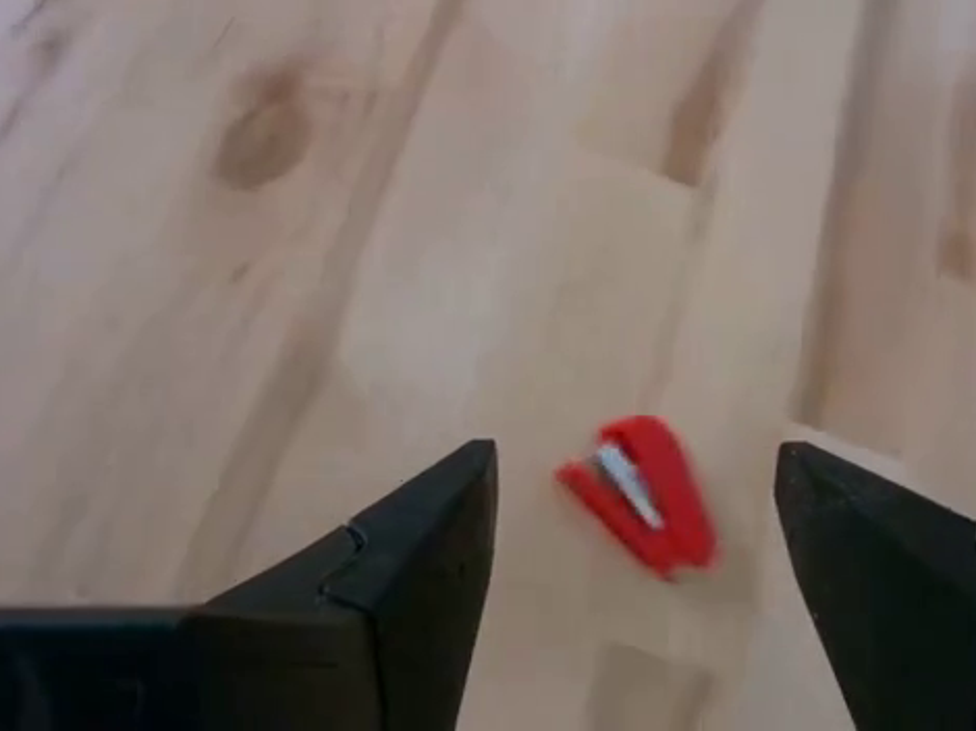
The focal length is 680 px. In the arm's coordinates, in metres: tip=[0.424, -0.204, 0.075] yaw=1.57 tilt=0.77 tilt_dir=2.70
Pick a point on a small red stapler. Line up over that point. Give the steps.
Small red stapler: pixel (636, 493)
Spot straight below the gripper: (521, 517)
Gap right in the image ≈ 0.025 m
Gap up in the image ≈ 0.006 m
Image right, in the arm's axes = (cos(yaw), sin(yaw)) = (cos(1.57), sin(1.57)) = (0.001, 1.000)
Image up, in the arm's axes = (-sin(yaw), cos(yaw)) = (-1.000, 0.001)
Move = gap right · image right + gap up · image up = 0.025 · (0.001, 1.000) + 0.006 · (-1.000, 0.001) = (-0.006, 0.025) m
New position = tip + move = (0.424, -0.204) + (-0.006, 0.025) = (0.418, -0.179) m
Length of the move = √((-0.006)² + 0.025²) = 0.026 m
Lined up to begin with (within 0.02 m)? 0.026 ≥ 0.02, so no
